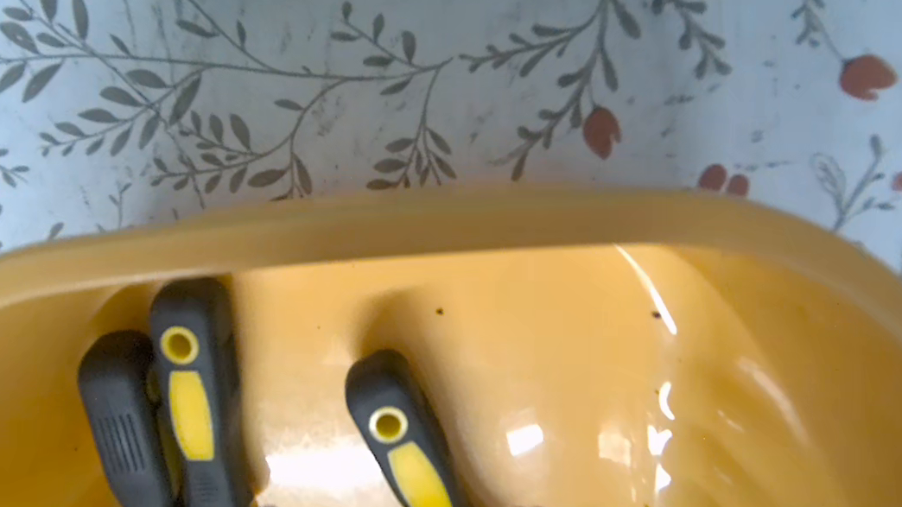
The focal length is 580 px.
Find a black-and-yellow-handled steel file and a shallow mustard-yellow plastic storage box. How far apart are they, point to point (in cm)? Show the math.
Black-and-yellow-handled steel file: pixel (191, 318), depth ≈ 12.4 cm
Shallow mustard-yellow plastic storage box: pixel (692, 379), depth ≈ 13.3 cm
Gap across the image ≈ 11.3 cm
Depth gap = 13.3 - 12.4 = 0.9 cm
Total distance = √(gap across the image² + depth gap²) = √(11.3² + 0.9²) = 11.3 cm
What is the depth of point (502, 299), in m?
0.136
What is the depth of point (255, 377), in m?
0.143
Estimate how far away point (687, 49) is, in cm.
12.7
